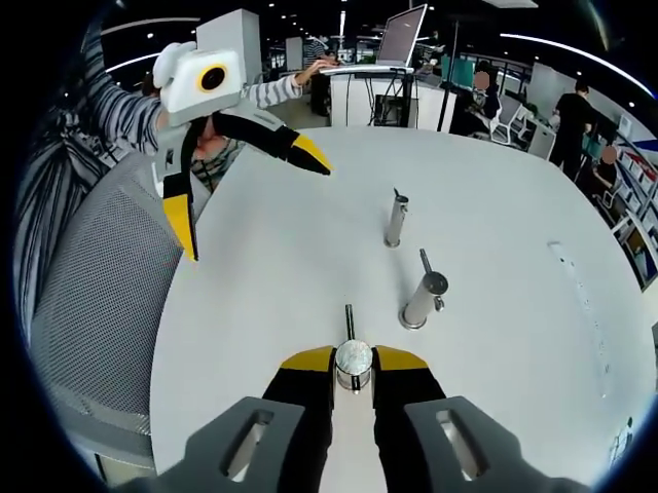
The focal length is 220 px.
Along the camera's depth axis, how much farther is pixel x=434, y=96 than pixel x=272, y=169, in centimeters? Round it. Answer in a sentence. Answer: The depth gap between pixel x=272, y=169 and the farther pixel x=434, y=96 is 112 cm.
I need to know which of pixel x=238, y=116 and pixel x=490, y=207 is farther from the camera. Answer in a sentence. Answer: Comparing how far pixel x=238, y=116 and pixel x=490, y=207 are from the camera, the farther is pixel x=490, y=207.
Tell me how far it is between pixel x=238, y=116 and pixel x=391, y=102. I need it in centimeters. Round it. Answer in a sentence. Answer: The real-world distance between pixel x=238, y=116 and pixel x=391, y=102 is approximately 277 cm.
distance camera pixel x=391, y=102
I need it in centimeters. Round it. Answer in a sentence. Answer: Pixel x=391, y=102 appears at a camera distance of 220 cm.
Pixel x=297, y=95 — depth, in centimeters? Round it. Answer in a sentence. Answer: Measured from the camera, pixel x=297, y=95 is 65 cm away.
Depth of pixel x=517, y=292 from the viewer, in centimeters? Round it. Answer in a sentence. Answer: The z-distance from the camera to pixel x=517, y=292 is 20 cm.
Can you measure pixel x=434, y=96 to pixel x=490, y=207, in centimeters? Round it. Answer in a sentence. Answer: Pixel x=434, y=96 and pixel x=490, y=207 are 189 cm apart.
